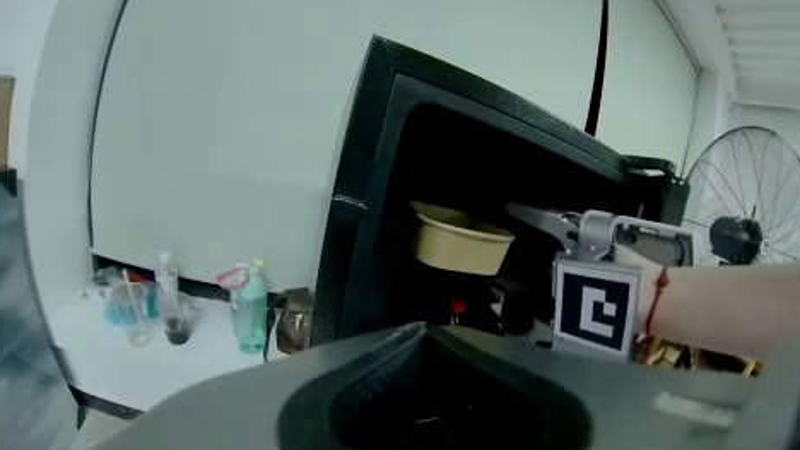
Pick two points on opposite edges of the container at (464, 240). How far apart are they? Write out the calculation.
Actual span ~ 9.9 cm
Opposite edges: (418, 233), (506, 252)
Span in the image = sqrt((506 - 418)**2 + (252 - 233)**2) = 90 px
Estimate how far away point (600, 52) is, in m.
0.96
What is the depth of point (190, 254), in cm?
58.9
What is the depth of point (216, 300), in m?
0.70
